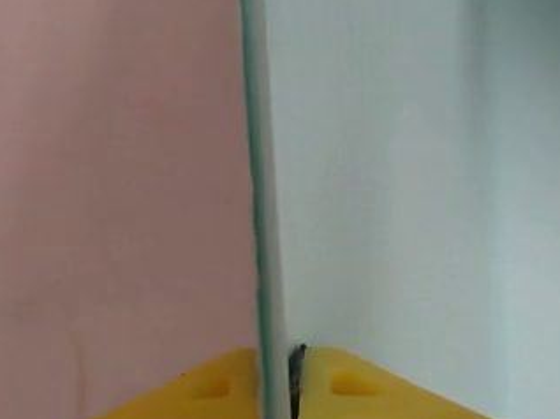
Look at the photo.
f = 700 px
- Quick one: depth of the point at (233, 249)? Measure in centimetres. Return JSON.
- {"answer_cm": 20.3}
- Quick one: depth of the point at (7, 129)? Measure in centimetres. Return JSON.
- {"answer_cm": 22.8}
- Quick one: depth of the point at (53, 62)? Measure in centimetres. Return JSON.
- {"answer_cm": 22.3}
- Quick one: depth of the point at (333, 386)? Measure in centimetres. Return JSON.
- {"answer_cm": 8.5}
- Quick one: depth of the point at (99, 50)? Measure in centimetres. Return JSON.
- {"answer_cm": 21.8}
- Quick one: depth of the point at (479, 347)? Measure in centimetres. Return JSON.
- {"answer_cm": 17.4}
